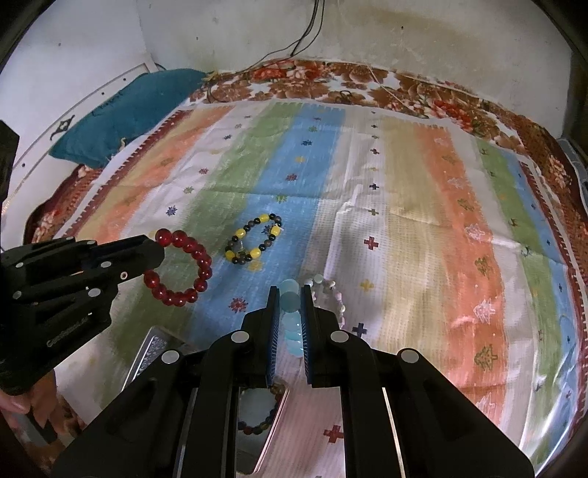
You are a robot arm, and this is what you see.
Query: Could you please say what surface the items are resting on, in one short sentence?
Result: They are resting on a striped cloth decorated with small leaf and star-like shapes.
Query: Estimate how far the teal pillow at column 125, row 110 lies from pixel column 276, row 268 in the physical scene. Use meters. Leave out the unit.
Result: 0.785
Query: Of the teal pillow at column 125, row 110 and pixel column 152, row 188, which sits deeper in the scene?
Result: teal pillow at column 125, row 110
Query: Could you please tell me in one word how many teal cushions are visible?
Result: One
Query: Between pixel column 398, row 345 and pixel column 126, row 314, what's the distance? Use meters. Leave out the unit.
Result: 0.345
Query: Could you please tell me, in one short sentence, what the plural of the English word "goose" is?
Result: The plural of "goose" is "geese".
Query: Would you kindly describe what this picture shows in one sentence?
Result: Black gripper arms hold beaded loops, one red and one pale blue, while other beaded loops and a silver-edged container lie on a colorful striped cloth.
